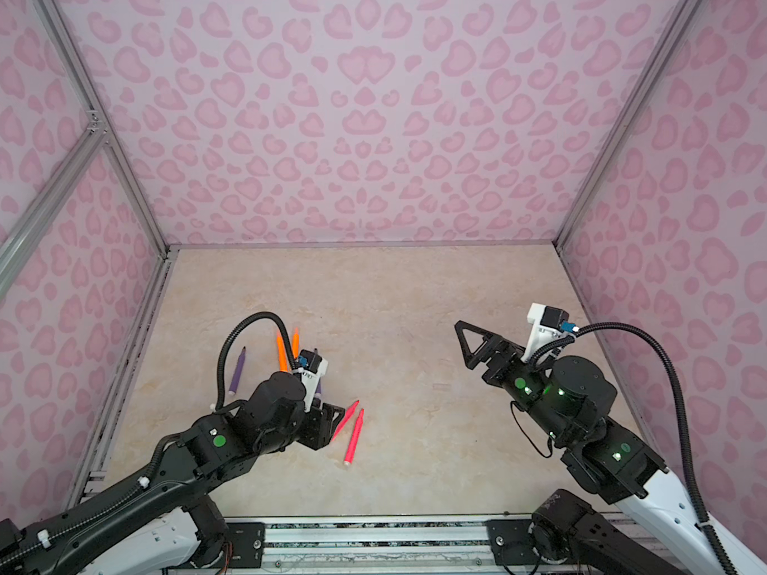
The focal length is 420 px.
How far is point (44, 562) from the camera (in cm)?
41.4
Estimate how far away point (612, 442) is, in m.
0.52
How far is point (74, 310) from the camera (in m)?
0.89
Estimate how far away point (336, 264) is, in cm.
118.6
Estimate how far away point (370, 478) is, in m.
0.82
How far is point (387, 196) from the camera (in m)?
1.14
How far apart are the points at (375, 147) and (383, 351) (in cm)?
50.1
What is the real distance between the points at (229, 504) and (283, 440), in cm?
28.8
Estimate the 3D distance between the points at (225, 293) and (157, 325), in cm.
18.6
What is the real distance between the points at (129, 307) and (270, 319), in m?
0.67
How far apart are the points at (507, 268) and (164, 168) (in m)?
0.96
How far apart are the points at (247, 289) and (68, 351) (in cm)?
43.0
